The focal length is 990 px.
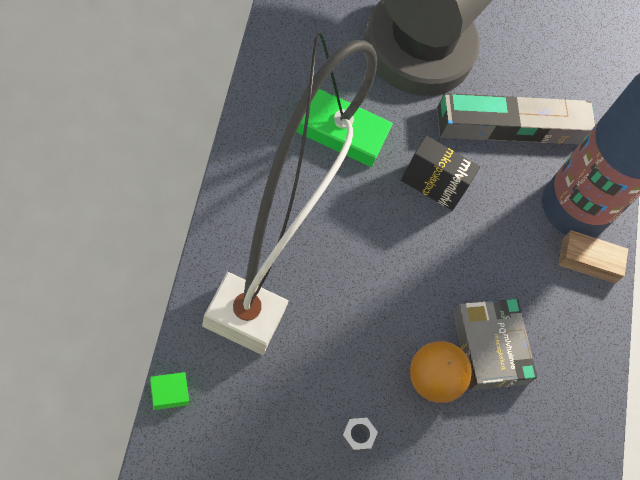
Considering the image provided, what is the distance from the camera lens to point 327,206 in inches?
44.95

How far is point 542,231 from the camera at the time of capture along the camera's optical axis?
117.6cm

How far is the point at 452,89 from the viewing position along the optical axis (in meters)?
1.233

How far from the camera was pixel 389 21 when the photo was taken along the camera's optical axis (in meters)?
1.221

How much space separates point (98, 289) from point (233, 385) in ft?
2.997

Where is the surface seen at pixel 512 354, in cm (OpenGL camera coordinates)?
(20.9, -12.4, -107.4)

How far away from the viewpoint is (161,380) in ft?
3.311

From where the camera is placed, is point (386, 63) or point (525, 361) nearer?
point (525, 361)

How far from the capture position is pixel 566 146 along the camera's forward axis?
123.2cm

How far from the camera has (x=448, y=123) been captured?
1.174 meters

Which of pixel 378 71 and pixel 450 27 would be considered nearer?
pixel 450 27

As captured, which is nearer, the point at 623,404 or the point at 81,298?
the point at 623,404

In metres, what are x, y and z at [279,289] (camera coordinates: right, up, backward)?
(-0.045, -0.055, -1.090)

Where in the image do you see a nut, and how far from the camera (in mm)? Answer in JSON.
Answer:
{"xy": [363, 426], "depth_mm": 1031}

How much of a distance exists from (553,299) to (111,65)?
1265mm

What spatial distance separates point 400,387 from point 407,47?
41.4cm

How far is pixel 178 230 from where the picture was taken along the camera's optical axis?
1.963 m

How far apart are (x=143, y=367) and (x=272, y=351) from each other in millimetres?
836
